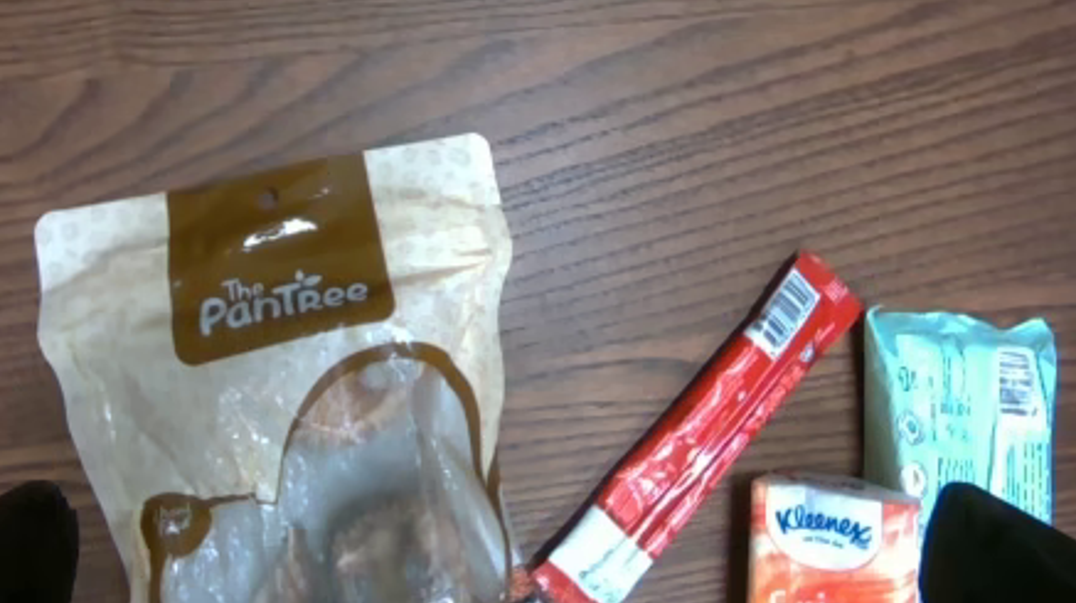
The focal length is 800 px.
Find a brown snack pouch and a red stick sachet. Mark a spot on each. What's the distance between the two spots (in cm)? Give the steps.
Brown snack pouch: at (269, 328), depth ≈ 25.3 cm
Red stick sachet: at (651, 493), depth ≈ 28.6 cm
Gap across the image ≈ 14.2 cm
Depth gap = 28.6 - 25.3 = 3.3 cm
Distance = √(gap across the image² + depth gap²) = √(14.2² + 3.3²) = 14.6 cm
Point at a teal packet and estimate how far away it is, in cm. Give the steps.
Pixel: (959, 407)
Opposite edges: (865, 418), (1052, 418)
Apparent size = 1052 - 865 = 187 px
Actual size ≈ 7.3 cm
Depth = focal length · actual size / apparent size = 800 · 7.3 / 187 = 31.2 cm
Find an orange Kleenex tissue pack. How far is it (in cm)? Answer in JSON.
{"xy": [833, 567], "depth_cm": 26.7}
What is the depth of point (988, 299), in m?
0.323
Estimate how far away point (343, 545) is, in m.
0.259
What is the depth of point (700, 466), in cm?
28.9
